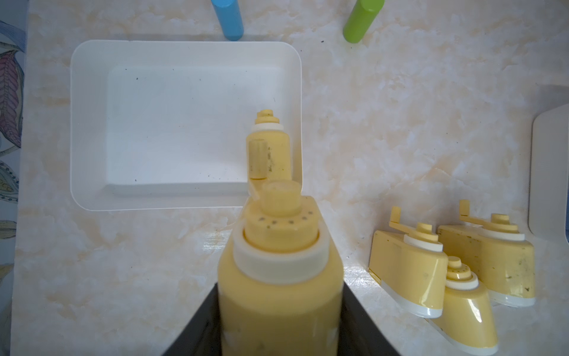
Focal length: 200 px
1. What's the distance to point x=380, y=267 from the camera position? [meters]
0.252
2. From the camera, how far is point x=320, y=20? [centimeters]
28.3
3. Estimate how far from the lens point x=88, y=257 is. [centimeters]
26.8
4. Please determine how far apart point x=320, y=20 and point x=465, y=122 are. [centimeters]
25.0
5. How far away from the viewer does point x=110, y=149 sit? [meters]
0.268
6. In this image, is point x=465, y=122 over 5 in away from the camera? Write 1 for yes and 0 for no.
1
